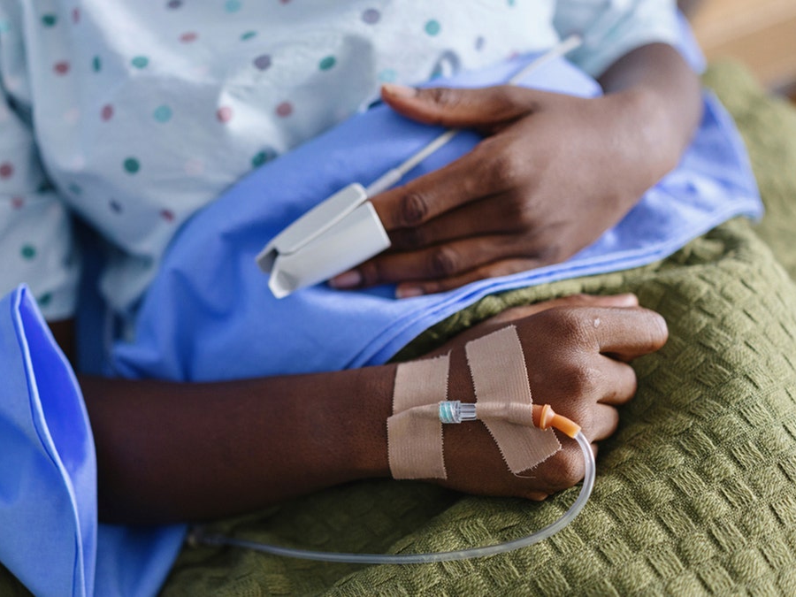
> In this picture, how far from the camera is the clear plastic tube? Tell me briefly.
0.39 meters or so.
